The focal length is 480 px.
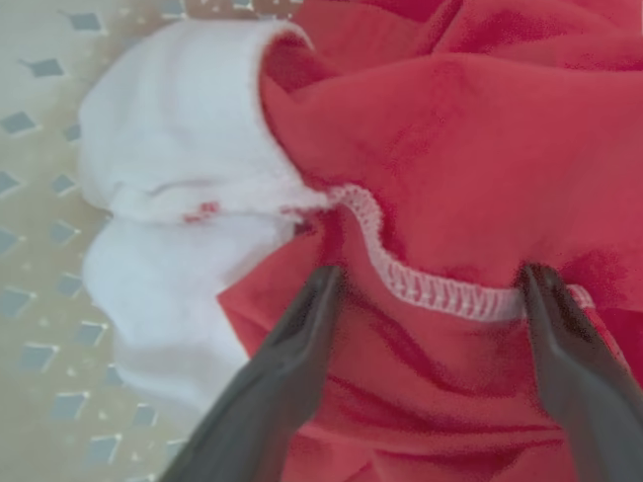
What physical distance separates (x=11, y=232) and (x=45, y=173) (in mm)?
17

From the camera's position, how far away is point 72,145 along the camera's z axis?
13.5cm

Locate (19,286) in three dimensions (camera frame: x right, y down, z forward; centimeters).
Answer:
(-6.7, 1.1, 12.2)

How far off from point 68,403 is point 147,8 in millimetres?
95

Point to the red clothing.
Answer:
[509, 133]

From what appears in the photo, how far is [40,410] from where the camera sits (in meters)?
0.114

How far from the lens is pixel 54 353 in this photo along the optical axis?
0.406 ft

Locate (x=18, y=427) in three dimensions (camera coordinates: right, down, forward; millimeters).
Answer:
(-61, 38, 108)

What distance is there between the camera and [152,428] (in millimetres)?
132

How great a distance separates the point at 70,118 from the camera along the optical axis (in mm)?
132

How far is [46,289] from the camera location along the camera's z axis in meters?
0.129

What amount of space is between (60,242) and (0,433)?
4.8cm

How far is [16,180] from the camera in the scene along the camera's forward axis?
125 millimetres

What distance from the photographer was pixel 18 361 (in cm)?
11.5
